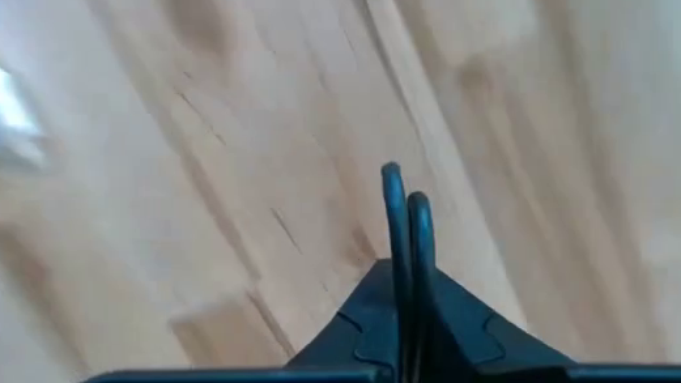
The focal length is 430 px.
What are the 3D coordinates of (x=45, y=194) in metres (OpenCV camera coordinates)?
(-0.113, 0.001, 0.169)

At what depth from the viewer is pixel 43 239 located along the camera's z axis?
172 millimetres

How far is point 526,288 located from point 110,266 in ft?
0.552

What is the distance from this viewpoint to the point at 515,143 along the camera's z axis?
157 millimetres

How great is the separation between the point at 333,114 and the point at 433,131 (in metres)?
0.038

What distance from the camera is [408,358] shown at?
87 millimetres

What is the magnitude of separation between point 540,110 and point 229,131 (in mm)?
116

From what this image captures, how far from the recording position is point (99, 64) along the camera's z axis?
0.158 meters

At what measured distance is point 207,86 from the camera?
158mm

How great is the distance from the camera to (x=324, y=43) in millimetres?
153

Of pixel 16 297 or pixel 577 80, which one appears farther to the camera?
pixel 16 297

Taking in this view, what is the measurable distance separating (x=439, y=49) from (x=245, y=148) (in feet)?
0.264

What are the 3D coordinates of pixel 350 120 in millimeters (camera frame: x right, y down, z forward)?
(4, -26, 158)

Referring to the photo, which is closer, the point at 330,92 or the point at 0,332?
the point at 330,92

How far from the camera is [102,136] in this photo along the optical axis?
16.3 cm

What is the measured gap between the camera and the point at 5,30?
0.158 metres

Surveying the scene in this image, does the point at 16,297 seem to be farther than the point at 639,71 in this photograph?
Yes

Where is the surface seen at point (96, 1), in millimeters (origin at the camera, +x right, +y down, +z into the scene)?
(-85, -66, 154)

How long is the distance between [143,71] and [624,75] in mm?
177

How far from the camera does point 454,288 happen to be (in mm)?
84

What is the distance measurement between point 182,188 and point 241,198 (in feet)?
0.074
